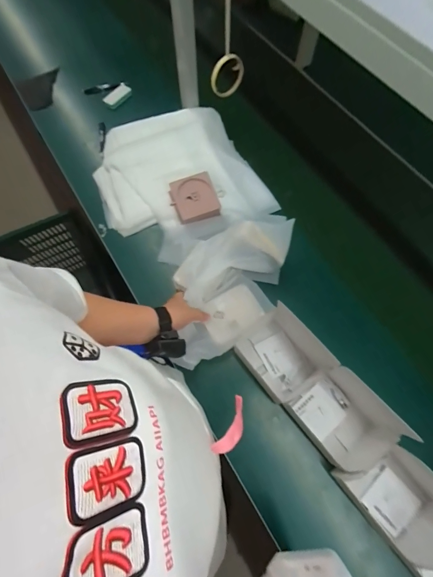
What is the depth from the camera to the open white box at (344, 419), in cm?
57.4
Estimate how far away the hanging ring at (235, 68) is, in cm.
68.9
